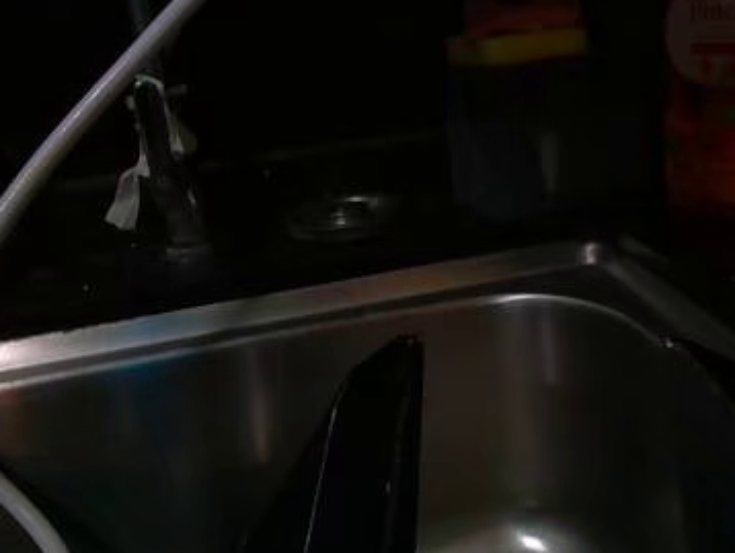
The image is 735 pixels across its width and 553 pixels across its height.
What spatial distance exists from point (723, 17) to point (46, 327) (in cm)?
41.3

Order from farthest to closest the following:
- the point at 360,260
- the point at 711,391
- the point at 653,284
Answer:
the point at 360,260, the point at 653,284, the point at 711,391

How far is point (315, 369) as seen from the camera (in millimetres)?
479

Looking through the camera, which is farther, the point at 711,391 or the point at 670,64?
the point at 670,64

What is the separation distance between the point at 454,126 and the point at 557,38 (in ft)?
0.297

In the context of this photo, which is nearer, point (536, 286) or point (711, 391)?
point (711, 391)

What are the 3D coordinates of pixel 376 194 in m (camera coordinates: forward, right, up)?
(0.569, 0.007, 0.057)

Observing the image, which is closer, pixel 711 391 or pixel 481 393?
pixel 711 391

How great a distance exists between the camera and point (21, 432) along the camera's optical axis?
46.9 cm

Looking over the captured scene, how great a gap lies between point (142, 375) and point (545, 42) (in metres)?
0.303

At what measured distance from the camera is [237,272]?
50.2 centimetres

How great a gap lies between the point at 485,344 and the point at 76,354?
0.227 m

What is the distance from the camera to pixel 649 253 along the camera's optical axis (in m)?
0.450

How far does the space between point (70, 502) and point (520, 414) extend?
0.254m

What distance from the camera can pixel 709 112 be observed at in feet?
1.470

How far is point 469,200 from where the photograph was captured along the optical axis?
54.2cm

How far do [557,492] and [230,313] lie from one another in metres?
0.218

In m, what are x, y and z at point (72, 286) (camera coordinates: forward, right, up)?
(0.519, -0.176, -0.005)

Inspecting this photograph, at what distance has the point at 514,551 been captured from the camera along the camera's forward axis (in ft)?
1.598

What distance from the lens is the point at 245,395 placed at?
477 millimetres

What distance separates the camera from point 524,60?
48.8 cm

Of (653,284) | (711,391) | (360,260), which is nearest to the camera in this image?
(711,391)

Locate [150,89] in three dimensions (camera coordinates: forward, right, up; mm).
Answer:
(463, -118, 103)
